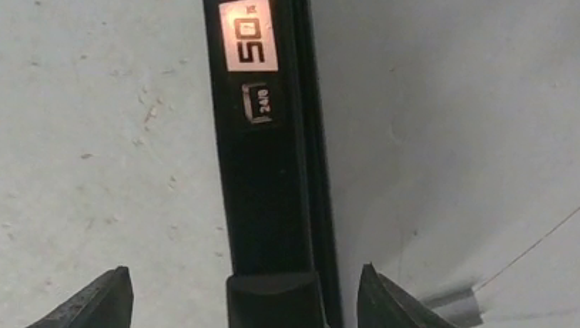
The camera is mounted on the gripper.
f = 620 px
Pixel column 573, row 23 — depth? About 0.196 metres
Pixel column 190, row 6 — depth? About 0.198 metres
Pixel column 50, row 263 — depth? About 0.229 metres
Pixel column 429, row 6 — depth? About 0.196 metres
